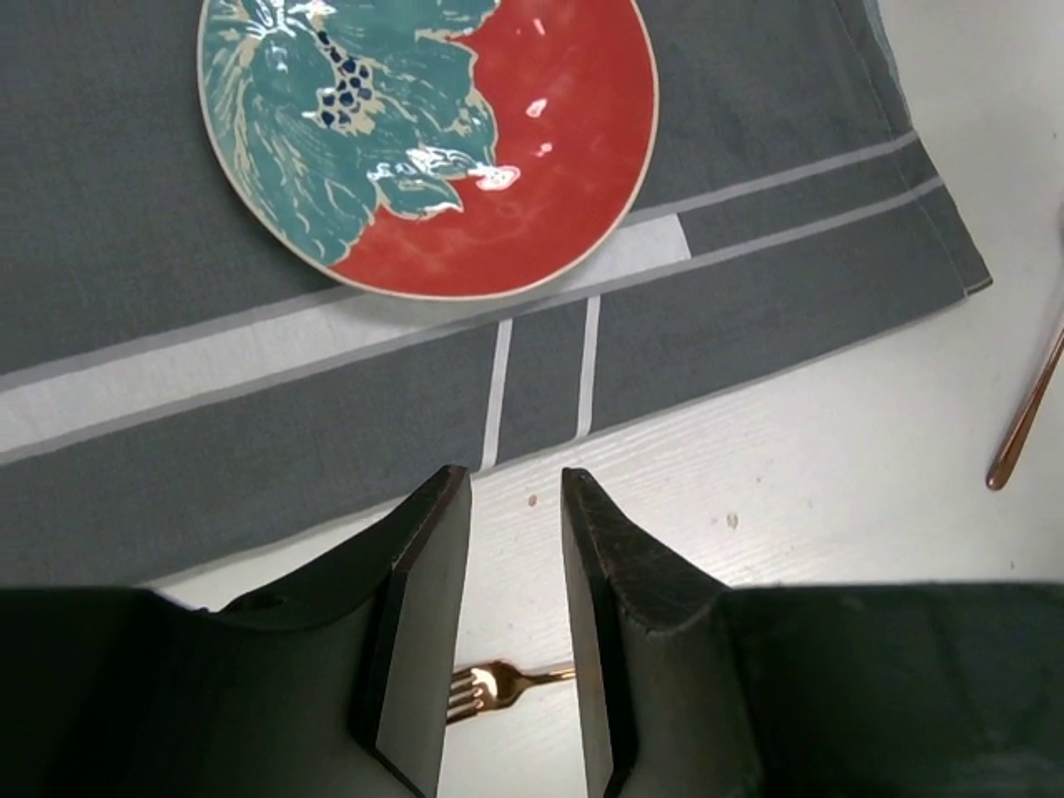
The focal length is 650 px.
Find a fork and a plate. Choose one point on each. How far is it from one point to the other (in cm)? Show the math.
Fork: at (489, 685), depth ≈ 31.5 cm
Plate: at (429, 148), depth ≈ 31.7 cm
Gap in the image plane ≈ 26.3 cm
Depth gap = 31.7 - 31.5 = 0.2 cm
Distance = √(gap in the image plane² + depth gap²) = √(26.3² + 0.2²) = 26.3 cm
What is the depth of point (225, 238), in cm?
30.0
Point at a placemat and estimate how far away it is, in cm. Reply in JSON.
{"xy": [208, 399], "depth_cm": 29.5}
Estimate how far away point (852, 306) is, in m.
0.358
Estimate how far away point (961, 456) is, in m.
0.376
